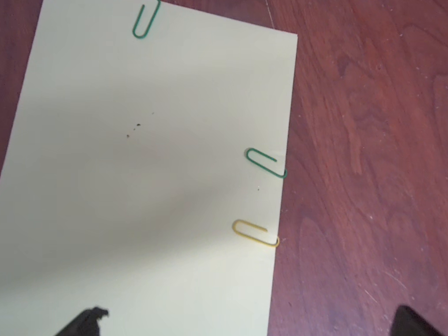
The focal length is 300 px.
**Question:** I need the distance from the fingertips to the green paperclip @ (265, 162). (Unit: mm) Roughly is fine. Leave out the unit.
**Answer:** 98

**Question:** What side-to-side motion aligns the claw with the yellow paperclip @ (255, 233) (mm)? Roughly is fine. Leave out the unit. Positive means right.
**Answer:** +4

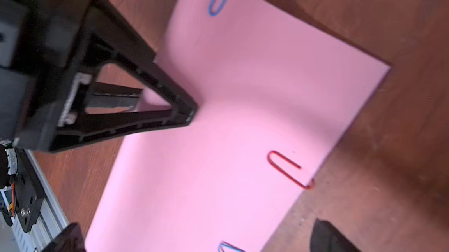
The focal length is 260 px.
**Question:** I need the distance from the fingertips to the red paperclip. (Unit: mm) Roughly is fine. Leave out the unit.
**Answer:** 74

**Question:** What side-to-side motion aligns the claw with the pink sheet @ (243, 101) (mm)? Roughly is fine. Leave out the unit. Count right as positive.
**Answer:** +26

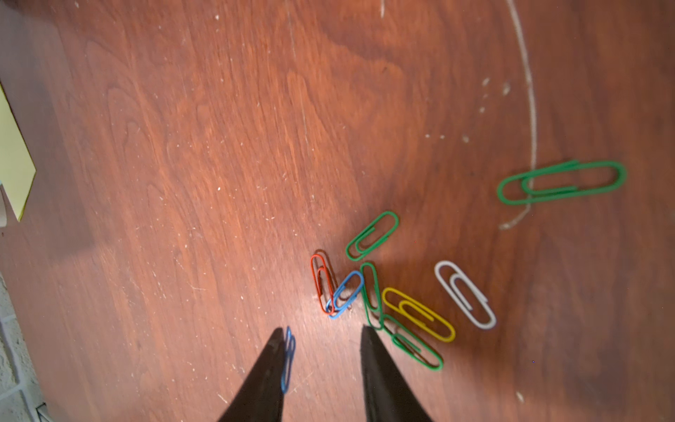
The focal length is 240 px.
**Question:** I need the distance from the fingertips to the larger green clip @ (563, 181). (Unit: mm) Roughly is fine. Leave out the unit.
**Answer:** 93

